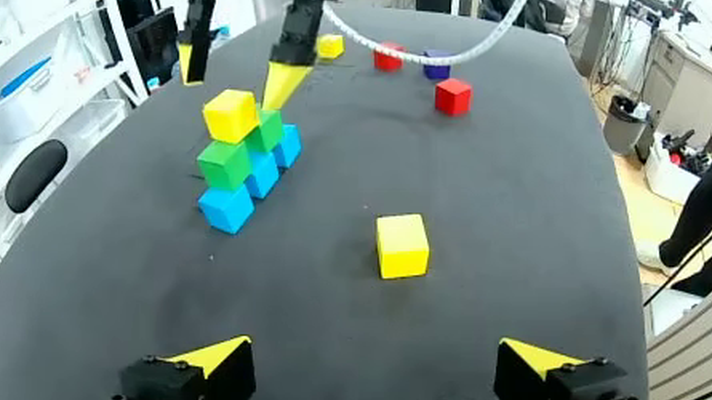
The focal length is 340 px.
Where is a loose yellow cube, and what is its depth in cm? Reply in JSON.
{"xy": [402, 245], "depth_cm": 21.0}
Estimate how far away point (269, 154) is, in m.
0.276
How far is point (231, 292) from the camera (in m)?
0.222
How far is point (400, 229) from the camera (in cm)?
21.9
